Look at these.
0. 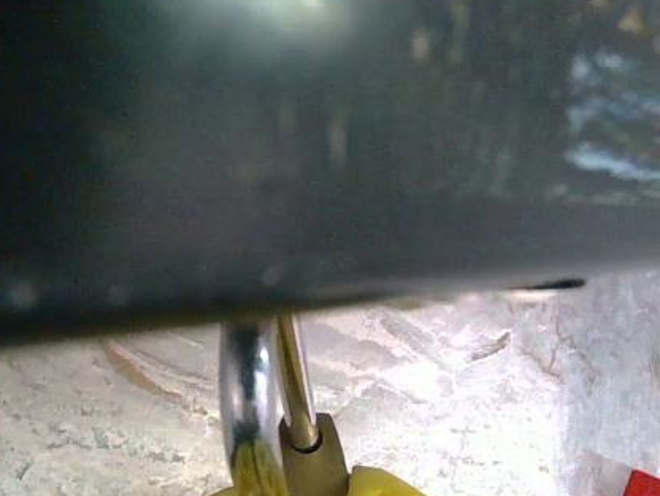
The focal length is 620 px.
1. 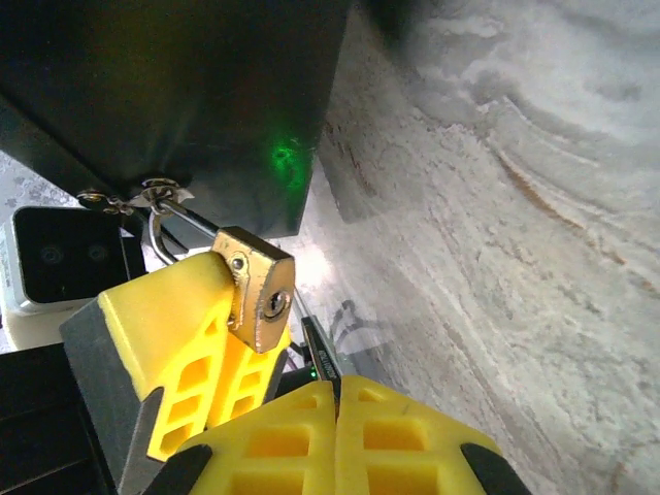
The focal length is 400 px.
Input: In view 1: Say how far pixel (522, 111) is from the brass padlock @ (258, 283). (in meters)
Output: About 0.075 m
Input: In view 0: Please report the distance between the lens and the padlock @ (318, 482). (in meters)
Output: About 0.083 m
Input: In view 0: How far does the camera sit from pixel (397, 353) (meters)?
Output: About 0.179 m
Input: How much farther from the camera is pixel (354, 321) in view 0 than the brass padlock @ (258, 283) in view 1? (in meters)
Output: 0.050 m
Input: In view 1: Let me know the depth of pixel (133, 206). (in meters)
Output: About 0.153 m
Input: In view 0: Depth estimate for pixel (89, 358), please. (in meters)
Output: About 0.108 m
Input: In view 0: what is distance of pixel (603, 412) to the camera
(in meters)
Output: About 0.328 m
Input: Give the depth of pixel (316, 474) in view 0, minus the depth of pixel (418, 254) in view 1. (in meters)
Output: -0.048 m
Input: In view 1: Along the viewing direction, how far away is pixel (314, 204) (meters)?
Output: About 0.285 m
